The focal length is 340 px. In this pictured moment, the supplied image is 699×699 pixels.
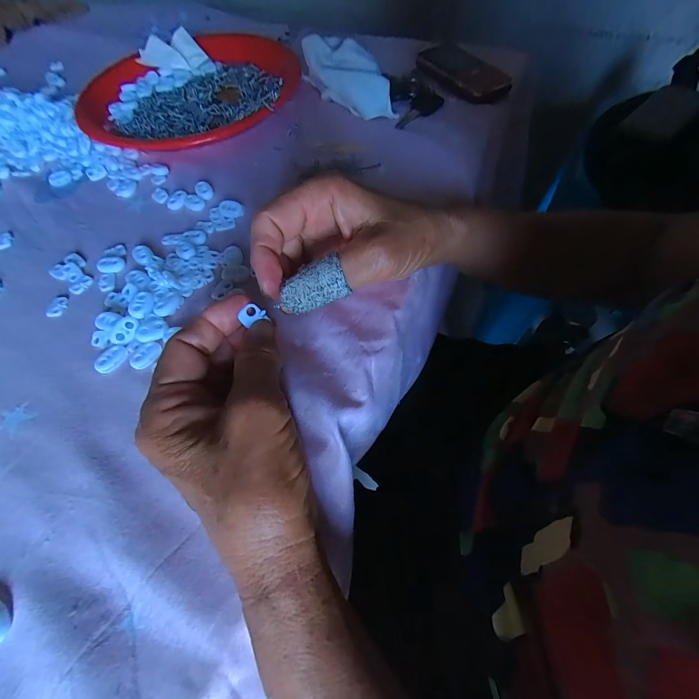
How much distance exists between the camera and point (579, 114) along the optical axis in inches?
23.72

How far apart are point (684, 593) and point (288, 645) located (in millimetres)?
128

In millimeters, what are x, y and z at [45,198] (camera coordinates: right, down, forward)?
(-307, -153, 343)

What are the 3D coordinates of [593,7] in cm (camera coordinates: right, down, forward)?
(37.8, -52.9, 52.6)

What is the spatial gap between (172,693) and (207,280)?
0.811 ft

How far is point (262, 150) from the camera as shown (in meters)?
0.355

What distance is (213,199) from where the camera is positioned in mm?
328

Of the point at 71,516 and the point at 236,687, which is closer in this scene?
the point at 236,687

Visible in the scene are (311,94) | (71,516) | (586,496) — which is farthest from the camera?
(311,94)

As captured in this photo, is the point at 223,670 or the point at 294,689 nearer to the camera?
the point at 294,689

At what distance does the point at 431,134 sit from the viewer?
1.142 feet

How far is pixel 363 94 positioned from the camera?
359 millimetres

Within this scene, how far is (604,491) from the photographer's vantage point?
135 millimetres

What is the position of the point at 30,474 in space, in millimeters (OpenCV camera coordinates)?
(-193, 76, 206)

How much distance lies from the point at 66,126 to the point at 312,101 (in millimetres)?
274

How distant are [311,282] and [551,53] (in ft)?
2.276

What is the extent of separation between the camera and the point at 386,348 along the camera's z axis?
0.241m

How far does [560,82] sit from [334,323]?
2.246ft

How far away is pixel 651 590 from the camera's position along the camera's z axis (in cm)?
10.8

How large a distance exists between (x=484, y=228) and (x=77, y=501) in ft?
0.996

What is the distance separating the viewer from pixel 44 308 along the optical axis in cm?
27.3

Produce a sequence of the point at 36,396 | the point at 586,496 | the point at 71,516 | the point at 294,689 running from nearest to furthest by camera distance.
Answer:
the point at 294,689 → the point at 586,496 → the point at 71,516 → the point at 36,396

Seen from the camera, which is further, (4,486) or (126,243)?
(126,243)
